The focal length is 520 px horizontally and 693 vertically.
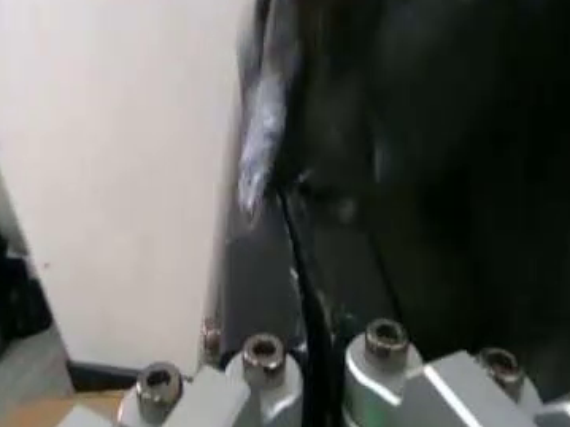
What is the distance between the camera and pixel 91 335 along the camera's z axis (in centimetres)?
78.7

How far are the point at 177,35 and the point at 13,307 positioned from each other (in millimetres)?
780

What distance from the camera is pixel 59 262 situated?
76.1 cm

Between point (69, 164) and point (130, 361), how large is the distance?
24.2 cm

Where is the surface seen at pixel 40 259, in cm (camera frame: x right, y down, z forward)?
(-38.5, 5.4, 78.0)

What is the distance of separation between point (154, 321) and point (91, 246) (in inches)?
4.76

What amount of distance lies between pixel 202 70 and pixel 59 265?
398 millimetres

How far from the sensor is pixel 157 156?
58.5 cm

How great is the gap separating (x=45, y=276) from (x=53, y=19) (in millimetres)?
339

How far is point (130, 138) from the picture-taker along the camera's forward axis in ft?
1.96

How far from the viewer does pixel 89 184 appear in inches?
25.97

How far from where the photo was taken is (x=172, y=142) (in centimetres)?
56.8

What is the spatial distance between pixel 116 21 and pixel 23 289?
0.74m

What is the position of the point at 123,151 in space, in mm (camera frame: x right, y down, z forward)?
(-196, -56, 609)

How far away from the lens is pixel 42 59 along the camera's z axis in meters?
0.62

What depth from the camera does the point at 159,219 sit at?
0.62 meters

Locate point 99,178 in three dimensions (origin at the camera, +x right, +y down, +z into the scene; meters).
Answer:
(-0.240, -0.034, 0.647)

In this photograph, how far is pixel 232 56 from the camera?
49.2 cm
